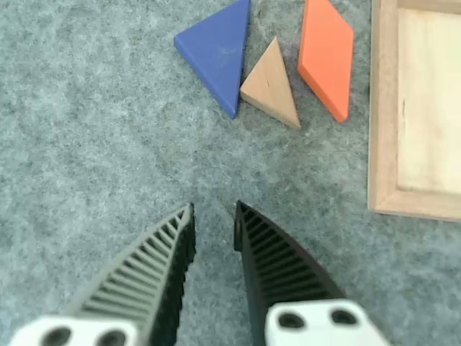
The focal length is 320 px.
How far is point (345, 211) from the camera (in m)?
0.152
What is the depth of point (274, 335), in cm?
7.2
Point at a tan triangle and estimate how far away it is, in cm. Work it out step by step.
Location: (271, 86)
Edges: (241, 95), (289, 82)
Apparent size = √((289 - 241)² + (95 - 82)²) = 50 px
Physical size ≈ 2.4 cm
Depth = focal length · physical size / apparent size = 320 · 2.4 / 50 = 15.4 cm
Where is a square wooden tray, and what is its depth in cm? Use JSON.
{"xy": [382, 107], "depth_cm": 15.7}
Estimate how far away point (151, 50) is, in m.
0.167
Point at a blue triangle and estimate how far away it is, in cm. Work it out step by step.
Location: (217, 50)
Edges: (179, 52), (243, 59)
Apparent size = √((243 - 179)² + (59 - 52)²) = 64 px
Physical size ≈ 3.2 cm
Depth = focal length · physical size / apparent size = 320 · 3.2 / 64 = 16.0 cm
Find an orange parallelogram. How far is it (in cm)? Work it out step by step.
Location: (325, 54)
Edges: (298, 58), (352, 62)
Apparent size = √((352 - 298)² + (62 - 58)²) = 54 px
Physical size ≈ 2.8 cm
Depth = focal length · physical size / apparent size = 320 · 2.8 / 54 = 16.6 cm
